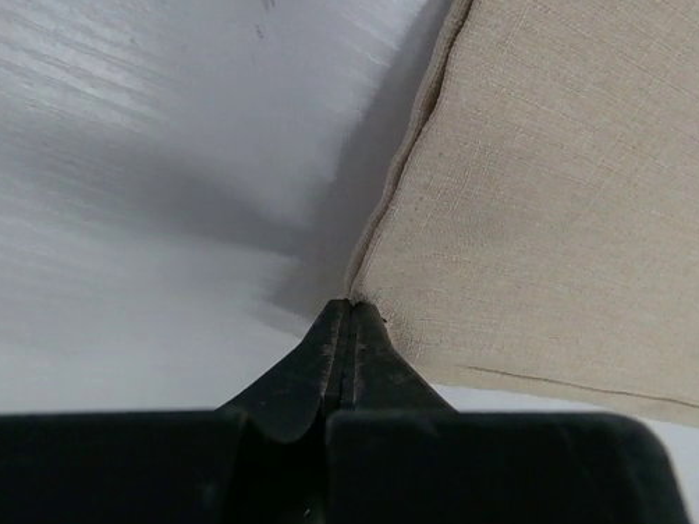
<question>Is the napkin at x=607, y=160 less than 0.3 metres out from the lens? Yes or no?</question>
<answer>Yes.</answer>
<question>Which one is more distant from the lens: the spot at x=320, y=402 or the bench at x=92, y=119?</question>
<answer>The bench at x=92, y=119.</answer>
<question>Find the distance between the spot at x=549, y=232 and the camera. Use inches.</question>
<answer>6.6 inches.</answer>
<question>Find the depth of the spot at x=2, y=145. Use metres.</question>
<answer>0.128 metres.</answer>
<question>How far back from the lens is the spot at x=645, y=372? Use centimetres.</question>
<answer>22.0 centimetres.</answer>
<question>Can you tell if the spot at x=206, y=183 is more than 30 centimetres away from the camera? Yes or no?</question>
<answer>No.</answer>
